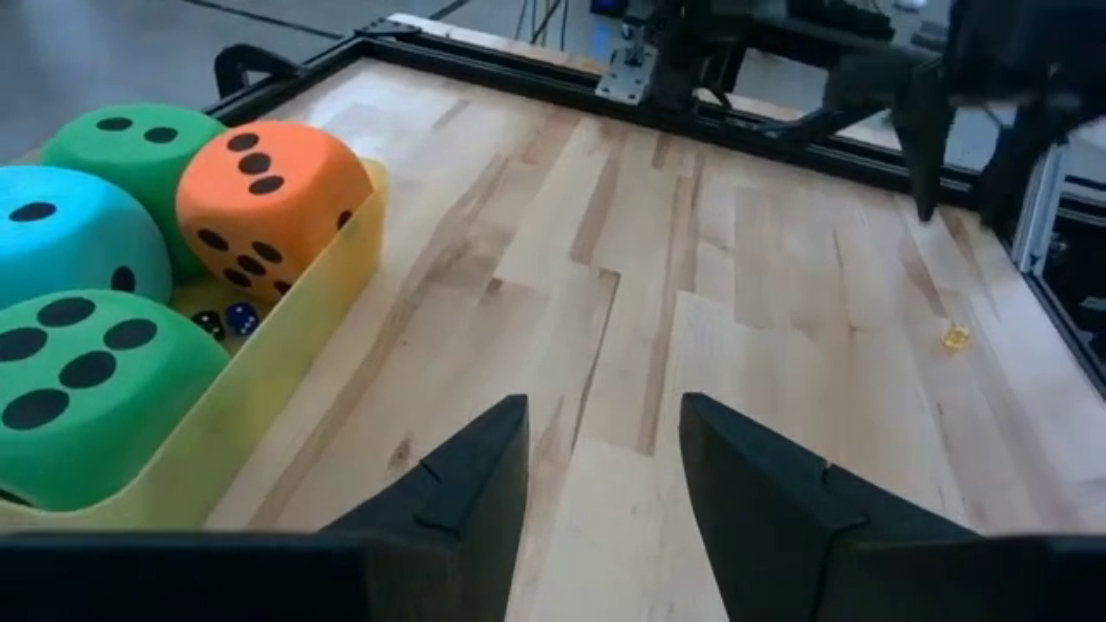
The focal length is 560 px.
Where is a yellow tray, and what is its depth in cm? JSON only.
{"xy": [166, 500], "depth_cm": 20.8}
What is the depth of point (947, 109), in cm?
35.0
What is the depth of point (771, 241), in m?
0.494
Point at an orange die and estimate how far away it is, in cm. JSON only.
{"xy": [273, 187], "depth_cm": 29.1}
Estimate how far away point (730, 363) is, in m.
0.372
